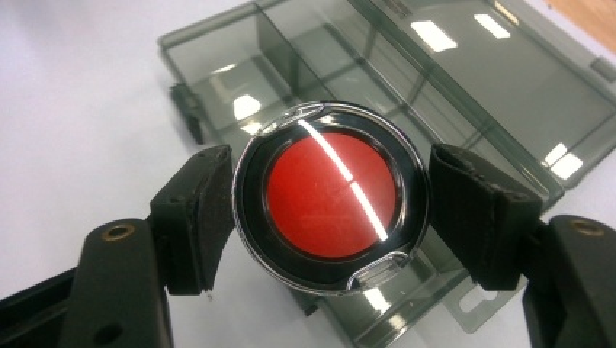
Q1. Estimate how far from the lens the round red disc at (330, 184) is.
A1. 8.8 centimetres.

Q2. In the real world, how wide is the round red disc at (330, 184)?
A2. 3.6 centimetres.

